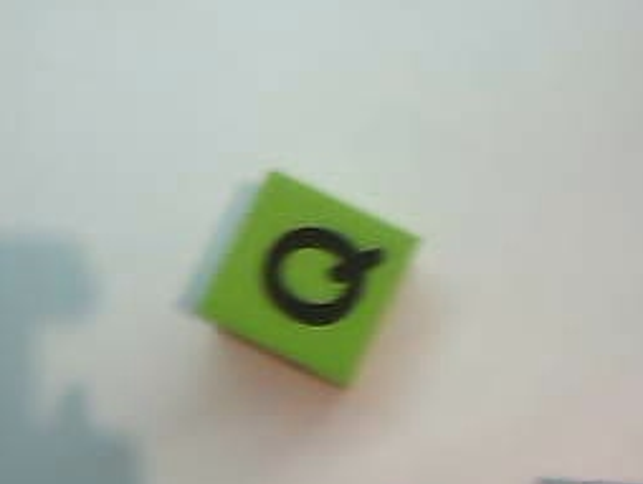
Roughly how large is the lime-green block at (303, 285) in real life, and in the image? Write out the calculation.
Actual span: about 5.0 cm
Endpoints: (271, 351), (344, 204)
Span in pixels = sqrt((344 - 271)^2 + (351 - 204)^2) = 164 px
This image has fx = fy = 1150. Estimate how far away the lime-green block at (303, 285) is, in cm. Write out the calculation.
Depth = focal length * actual span / span in pixels = 1150 * 5.0 / 164 = 35.1 cm
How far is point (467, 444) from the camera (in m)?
0.383
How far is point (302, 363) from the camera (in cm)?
34.1
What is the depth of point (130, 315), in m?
0.396
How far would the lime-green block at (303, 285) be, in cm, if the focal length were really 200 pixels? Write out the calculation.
Depth = focal length * actual span / span in pixels = 200 * 5.0 / 164 = 6.1 cm
